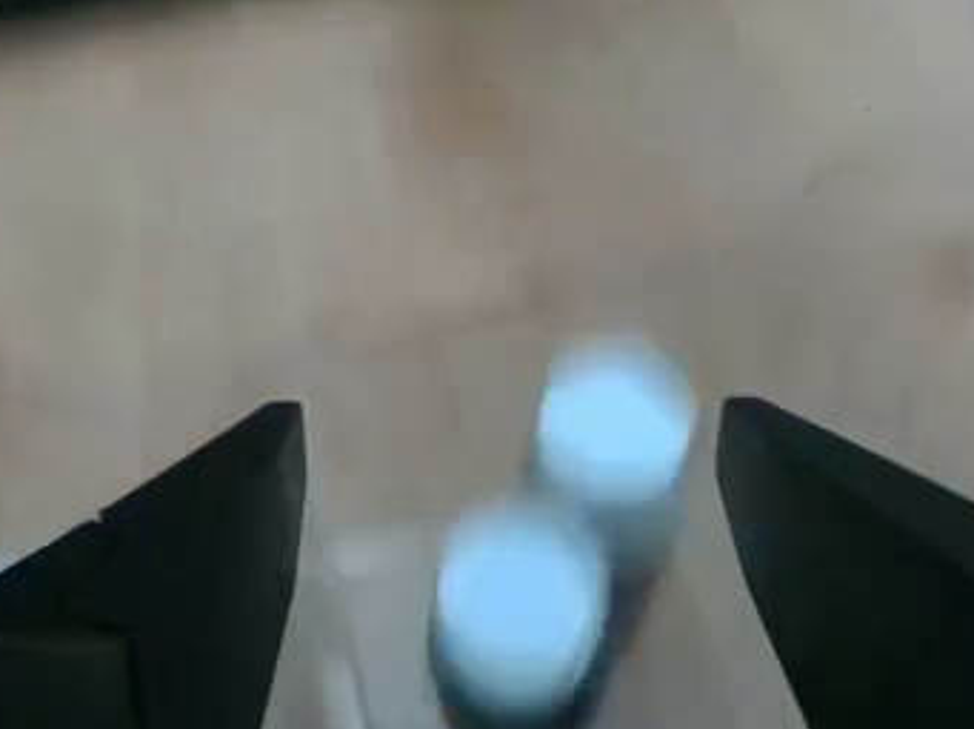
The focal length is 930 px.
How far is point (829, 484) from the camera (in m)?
0.08
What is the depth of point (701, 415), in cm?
27.1
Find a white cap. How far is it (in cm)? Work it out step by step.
Pixel: (524, 576)
Opposite edges: (435, 608), (606, 608)
Size in the image = 606 - 435 = 171 px
True size: about 2.8 cm
Depth = focal length * true size / size in the image = 930 * 2.8 / 171 = 15.2 cm
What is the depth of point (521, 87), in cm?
35.4
